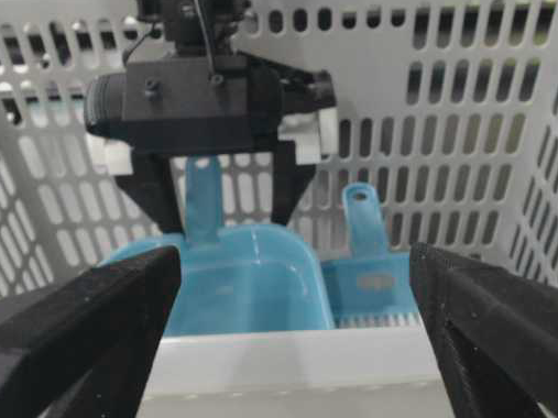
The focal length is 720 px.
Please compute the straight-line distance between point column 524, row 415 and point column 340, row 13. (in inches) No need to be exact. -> It comes to 13 in.
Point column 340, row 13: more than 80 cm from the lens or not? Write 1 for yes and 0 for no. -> 0
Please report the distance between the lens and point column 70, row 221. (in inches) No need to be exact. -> Somewhere near 19 in.
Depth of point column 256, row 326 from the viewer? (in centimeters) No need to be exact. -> Its depth is about 39 cm.
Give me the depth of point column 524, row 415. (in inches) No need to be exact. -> About 5 in.
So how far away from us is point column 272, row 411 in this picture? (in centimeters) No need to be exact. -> Looks like 22 cm.
